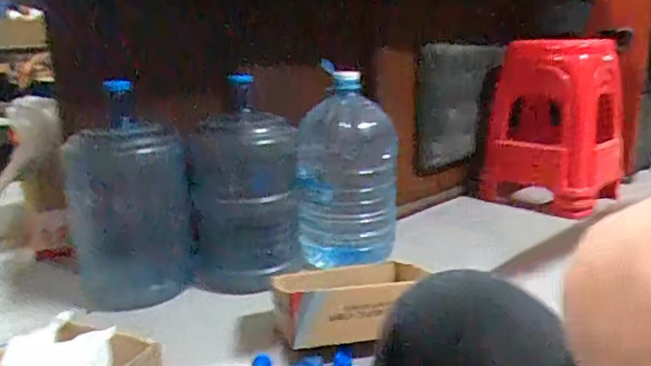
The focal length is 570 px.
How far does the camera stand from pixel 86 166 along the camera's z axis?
118.8 centimetres

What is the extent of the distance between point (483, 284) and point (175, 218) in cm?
97.8

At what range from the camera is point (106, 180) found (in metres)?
1.210

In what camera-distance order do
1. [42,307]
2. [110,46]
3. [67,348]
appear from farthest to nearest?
[42,307] → [110,46] → [67,348]

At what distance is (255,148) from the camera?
1218 mm

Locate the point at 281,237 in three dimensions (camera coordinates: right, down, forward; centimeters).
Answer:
(-10.4, 13.0, 135.1)

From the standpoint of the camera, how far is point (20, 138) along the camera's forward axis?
1.419 m

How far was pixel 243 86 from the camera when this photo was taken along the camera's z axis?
116.6 cm

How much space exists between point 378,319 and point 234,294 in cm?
43.8

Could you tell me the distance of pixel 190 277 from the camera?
4.215ft

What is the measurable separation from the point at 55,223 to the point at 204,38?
0.678 meters

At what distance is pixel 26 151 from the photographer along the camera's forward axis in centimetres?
142.3

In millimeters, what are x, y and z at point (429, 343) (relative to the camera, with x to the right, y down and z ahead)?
(68, 106, 374)

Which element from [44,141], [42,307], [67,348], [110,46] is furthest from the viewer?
[44,141]

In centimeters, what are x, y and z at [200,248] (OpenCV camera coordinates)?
(-28.3, 14.8, 128.0)

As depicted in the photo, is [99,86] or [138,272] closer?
[99,86]

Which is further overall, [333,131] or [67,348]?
[333,131]

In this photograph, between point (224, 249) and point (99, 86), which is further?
point (224, 249)

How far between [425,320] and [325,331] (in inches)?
26.83

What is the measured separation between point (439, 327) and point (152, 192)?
3.133ft

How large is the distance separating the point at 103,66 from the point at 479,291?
0.910 m

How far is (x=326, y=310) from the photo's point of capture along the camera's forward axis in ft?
3.285

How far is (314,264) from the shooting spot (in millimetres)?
1428
